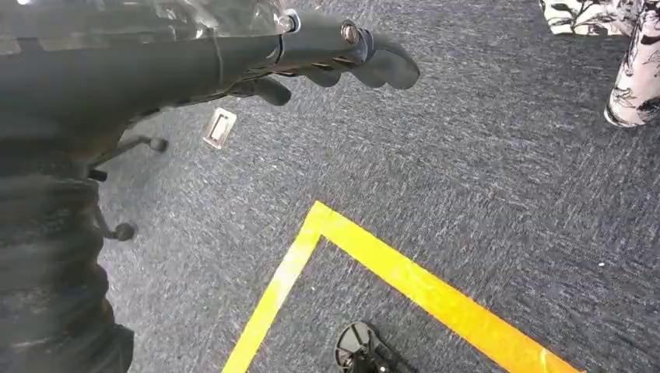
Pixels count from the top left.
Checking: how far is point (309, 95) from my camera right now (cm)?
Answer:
83.1 centimeters.
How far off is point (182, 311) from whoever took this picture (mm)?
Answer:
930 millimeters.
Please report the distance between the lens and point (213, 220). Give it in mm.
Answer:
939 millimeters.
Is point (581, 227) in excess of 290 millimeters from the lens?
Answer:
Yes.
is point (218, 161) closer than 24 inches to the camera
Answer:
No.
